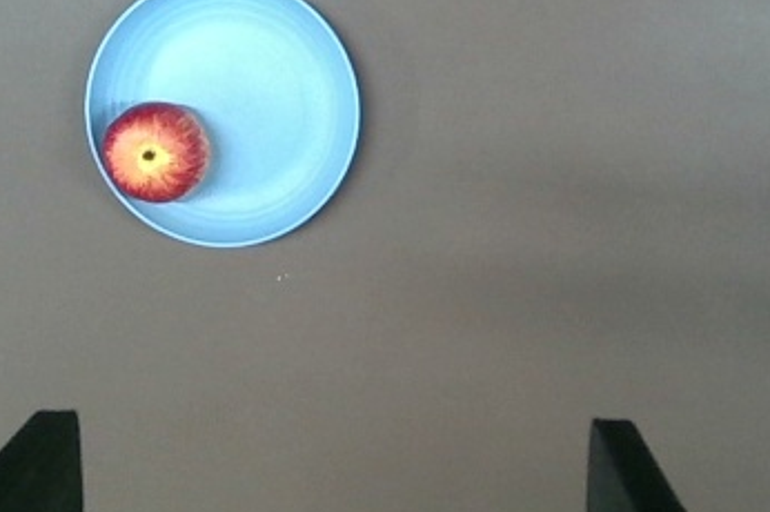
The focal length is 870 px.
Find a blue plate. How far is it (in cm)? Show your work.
Location: (228, 45)
Edges: (85, 110), (359, 110)
Apparent size = 359 − 85 = 274 px
Physical size ≈ 19.9 cm
Depth = focal length × physical size / apparent size = 870 × 19.9 / 274 = 63.2 cm
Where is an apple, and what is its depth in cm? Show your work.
Location: (152, 145)
Edges: (103, 152), (210, 152)
Apparent size = 210 − 103 = 107 px
Physical size ≈ 7.2 cm
Depth = focal length × physical size / apparent size = 870 × 7.2 / 107 = 58.5 cm
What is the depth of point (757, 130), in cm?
65.7
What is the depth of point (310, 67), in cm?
63.6
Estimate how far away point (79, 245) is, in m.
0.655
